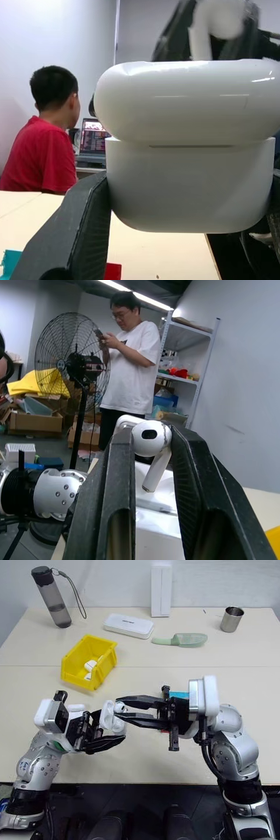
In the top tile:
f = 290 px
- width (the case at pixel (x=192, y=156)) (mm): 51
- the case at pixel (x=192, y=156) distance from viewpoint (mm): 84
